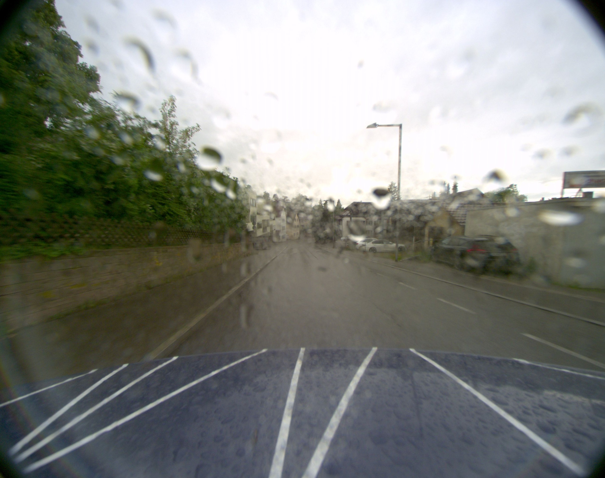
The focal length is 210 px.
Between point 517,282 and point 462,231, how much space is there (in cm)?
611

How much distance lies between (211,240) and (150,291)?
516cm

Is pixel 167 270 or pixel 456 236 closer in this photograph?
pixel 167 270

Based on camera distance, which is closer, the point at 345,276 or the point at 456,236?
the point at 345,276

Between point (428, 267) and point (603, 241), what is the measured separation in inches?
211

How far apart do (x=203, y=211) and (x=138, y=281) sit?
21.1 feet

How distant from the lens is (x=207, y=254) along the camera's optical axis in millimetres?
10174

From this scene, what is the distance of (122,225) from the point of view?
254 inches

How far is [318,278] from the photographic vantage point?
8.82 m

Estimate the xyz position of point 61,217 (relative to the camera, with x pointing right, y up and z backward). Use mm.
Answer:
(-5142, 503, -4521)

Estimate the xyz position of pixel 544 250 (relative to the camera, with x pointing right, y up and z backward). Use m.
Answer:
(8.33, -0.31, -7.36)

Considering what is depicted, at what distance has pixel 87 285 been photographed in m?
4.33

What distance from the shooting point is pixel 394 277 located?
8755 millimetres

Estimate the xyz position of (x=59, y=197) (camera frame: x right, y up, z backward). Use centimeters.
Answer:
(-558, 100, -486)

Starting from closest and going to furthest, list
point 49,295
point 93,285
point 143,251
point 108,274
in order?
point 49,295
point 93,285
point 108,274
point 143,251

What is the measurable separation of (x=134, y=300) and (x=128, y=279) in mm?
560

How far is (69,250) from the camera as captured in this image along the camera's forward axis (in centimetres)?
488

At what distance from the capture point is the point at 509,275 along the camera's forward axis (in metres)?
8.62

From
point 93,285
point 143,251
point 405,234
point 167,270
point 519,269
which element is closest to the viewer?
point 93,285

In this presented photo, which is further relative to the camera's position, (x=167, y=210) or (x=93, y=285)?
(x=167, y=210)

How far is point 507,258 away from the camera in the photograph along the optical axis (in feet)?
25.3

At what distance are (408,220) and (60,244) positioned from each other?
80.2 feet

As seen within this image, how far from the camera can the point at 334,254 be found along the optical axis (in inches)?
901
